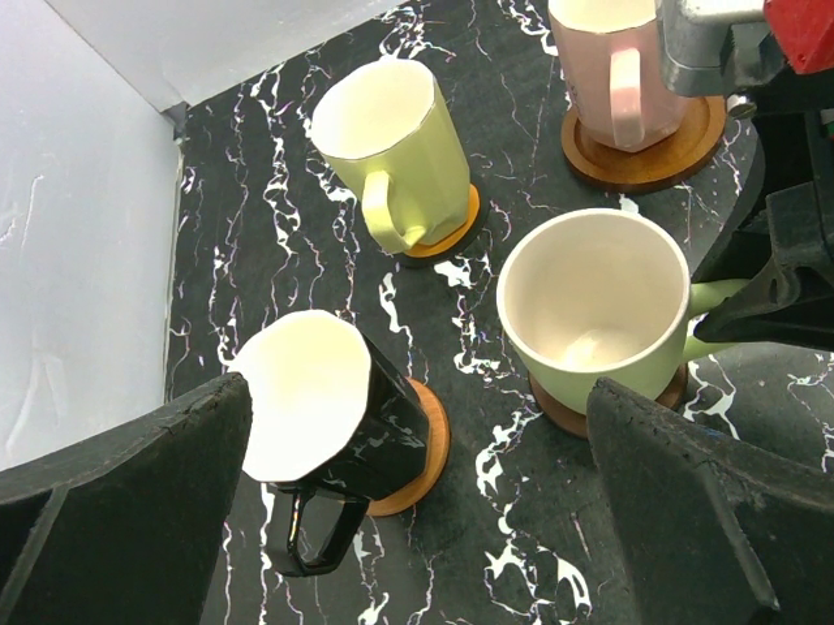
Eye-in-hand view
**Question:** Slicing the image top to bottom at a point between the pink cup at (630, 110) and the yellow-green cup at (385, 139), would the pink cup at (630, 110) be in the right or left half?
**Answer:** right

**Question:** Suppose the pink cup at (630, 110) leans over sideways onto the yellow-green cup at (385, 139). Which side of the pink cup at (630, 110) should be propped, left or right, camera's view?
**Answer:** left

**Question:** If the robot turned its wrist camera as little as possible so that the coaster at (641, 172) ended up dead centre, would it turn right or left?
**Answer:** right

